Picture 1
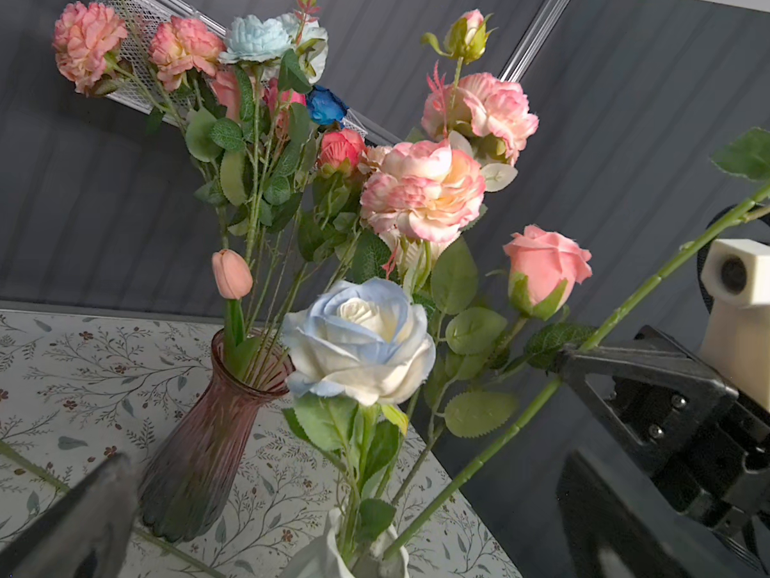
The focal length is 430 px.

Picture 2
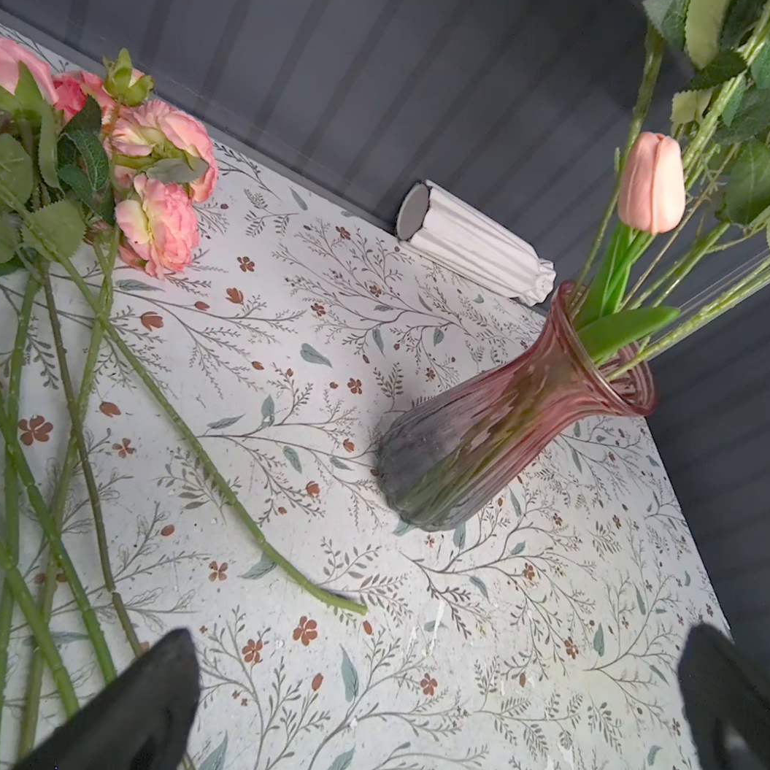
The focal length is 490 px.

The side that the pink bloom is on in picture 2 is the left.
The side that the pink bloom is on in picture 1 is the left.
